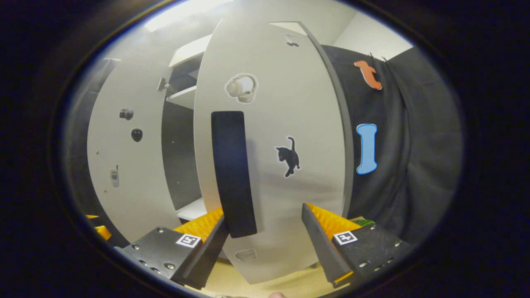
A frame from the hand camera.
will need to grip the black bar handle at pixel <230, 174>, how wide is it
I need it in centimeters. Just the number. 3.1
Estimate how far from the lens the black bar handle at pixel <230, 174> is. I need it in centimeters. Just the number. 11.4
